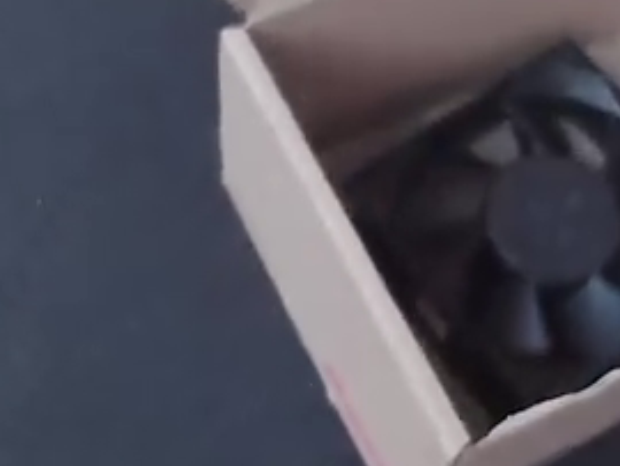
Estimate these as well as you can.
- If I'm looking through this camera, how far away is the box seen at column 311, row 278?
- 0.347 metres.
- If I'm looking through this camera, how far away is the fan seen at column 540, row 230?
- 0.366 metres.
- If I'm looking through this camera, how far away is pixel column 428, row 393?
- 0.292 metres.
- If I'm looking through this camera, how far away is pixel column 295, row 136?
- 0.318 metres.
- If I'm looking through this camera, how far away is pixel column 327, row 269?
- 0.325 metres.
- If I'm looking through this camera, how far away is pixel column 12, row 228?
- 0.398 metres.
